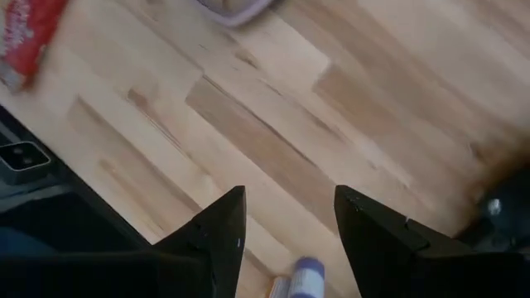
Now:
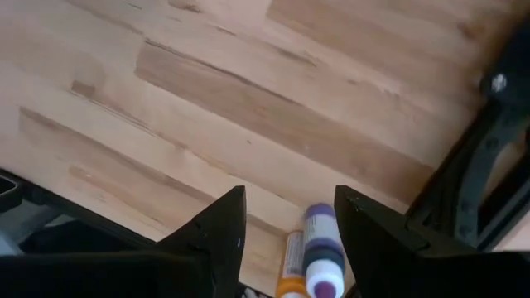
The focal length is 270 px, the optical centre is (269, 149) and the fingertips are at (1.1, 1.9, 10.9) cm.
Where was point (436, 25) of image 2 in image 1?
[452, 140]
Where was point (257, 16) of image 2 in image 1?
[304, 86]
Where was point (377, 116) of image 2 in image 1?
[383, 198]
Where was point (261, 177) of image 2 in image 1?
[264, 217]
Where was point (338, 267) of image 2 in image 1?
out of view
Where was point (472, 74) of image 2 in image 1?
[474, 190]
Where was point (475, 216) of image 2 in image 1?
out of view
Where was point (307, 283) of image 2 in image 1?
out of view
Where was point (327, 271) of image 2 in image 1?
out of view
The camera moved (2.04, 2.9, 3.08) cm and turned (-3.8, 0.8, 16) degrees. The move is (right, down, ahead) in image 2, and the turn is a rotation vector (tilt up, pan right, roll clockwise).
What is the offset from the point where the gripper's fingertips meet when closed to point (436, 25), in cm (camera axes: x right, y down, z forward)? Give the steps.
Match in image 1: (452, 140)
Lens distortion: small
Corrected for the turn = (452, 140) rotated by (3.8, -0.8, -16) degrees = (436, 73)
Disparity in y = 73 - 25 = 48 px
Pixels from centre = 73 - 149 = -76 px
Depth = (focal length · move down - pixels from centre · move ahead) / disparity = (270 · 2.9 - (-76) · 3.08) / 48 = (783 - (-234.08)) / 48 = 1017.08 / 48 = 21.2 cm
Right of the camera ≈ 13.3 cm
Down from the camera ≈ -9.9 cm
Offset = (right, down, depth) - fingertips = (13.3, -9.9, 21.2) - (1.1, 1.9, 10.9) = (12.2, -11.8, 10.3) cm
Would the fingertips close on that exact spot? no
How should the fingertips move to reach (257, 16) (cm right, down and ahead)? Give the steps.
Match in image 1: (304, 86)
Lens distortion: small
Corrected for the turn = (304, 86) rotated by (3.8, -0.8, -16) degrees = (279, 60)
Disparity in y = 60 - 16 = 44 px
Pixels from centre = 60 - 149 = -89 px
Depth = (focal length · move down - pixels from centre · move ahead) / disparity = (270 · 2.9 - (-89) · 3.08) / 44 = (783 - (-274.12)) / 44 = 1057.12 / 44 = 24.0 cm
Right of the camera ≈ -1.2 cm
Down from the camera ≈ -12.0 cm
Offset = (right, down, depth) - fingertips = (-1.2, -12.0, 24.0) - (1.1, 1.9, 10.9) = (-2.3, -13.9, 13.1) cm
Would the fingertips close on that exact spot? no
